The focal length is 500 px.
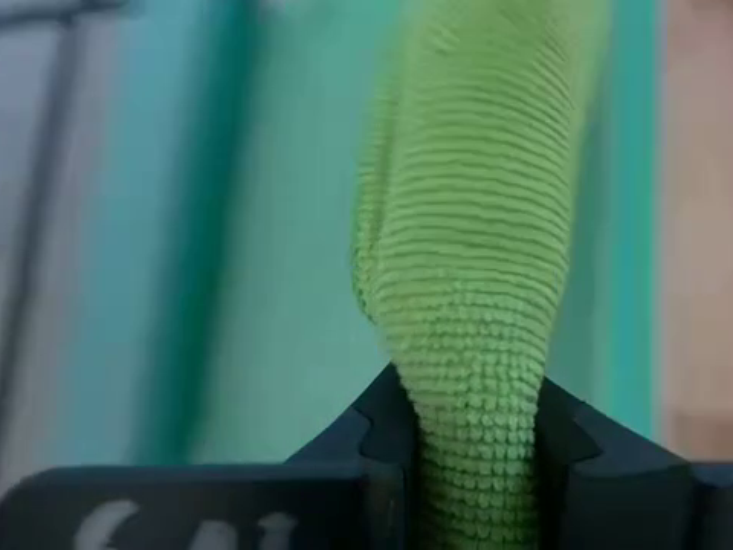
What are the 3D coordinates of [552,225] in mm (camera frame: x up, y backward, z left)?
(9, -86, -33)

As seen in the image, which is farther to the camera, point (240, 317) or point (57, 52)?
point (57, 52)

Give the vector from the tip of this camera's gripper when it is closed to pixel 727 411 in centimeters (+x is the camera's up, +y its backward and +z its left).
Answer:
(-2.5, -4.4, -10.0)

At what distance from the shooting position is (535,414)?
0.07m

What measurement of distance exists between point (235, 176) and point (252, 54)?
0.209 feet

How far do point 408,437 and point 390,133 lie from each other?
0.06m

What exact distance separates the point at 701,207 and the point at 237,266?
19.1 cm

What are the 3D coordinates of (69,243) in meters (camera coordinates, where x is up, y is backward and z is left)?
(0.017, -0.287, 0.165)

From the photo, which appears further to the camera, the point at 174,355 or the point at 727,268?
the point at 174,355

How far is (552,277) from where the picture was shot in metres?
0.09

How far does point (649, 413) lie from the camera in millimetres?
160

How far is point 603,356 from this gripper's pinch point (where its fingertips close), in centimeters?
8.9

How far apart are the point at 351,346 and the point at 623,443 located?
0.15 metres

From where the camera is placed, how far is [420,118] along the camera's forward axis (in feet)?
0.29

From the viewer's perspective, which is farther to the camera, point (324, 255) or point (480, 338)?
point (324, 255)

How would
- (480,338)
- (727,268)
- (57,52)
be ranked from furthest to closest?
(57,52) > (727,268) > (480,338)

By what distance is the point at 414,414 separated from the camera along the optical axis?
0.237 ft

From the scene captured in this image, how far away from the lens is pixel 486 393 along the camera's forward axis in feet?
0.24

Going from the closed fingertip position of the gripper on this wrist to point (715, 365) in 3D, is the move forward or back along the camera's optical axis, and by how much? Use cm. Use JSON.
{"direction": "forward", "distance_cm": 4.7}

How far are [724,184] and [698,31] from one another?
0.201ft

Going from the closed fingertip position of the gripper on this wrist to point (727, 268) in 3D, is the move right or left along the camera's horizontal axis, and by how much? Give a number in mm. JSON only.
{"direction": "right", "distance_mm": 105}

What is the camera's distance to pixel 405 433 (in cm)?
6.6

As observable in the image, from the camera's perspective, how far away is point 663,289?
0.544ft

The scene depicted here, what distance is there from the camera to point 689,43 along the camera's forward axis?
0.581ft

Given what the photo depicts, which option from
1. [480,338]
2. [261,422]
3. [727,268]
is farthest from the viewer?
[261,422]

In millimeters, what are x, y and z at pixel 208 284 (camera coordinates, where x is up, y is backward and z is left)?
(-5, -233, 72)
